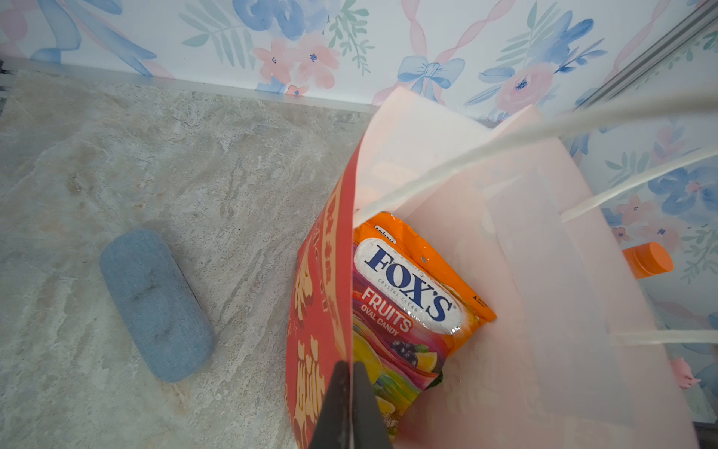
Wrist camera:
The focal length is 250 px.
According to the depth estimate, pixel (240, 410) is 269 mm from the camera.
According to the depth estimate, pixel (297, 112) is 456 mm from the camera.
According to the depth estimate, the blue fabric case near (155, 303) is 253 mm from the camera.
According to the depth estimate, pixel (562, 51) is 535 mm from the camera.
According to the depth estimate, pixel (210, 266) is 315 mm from the camera.
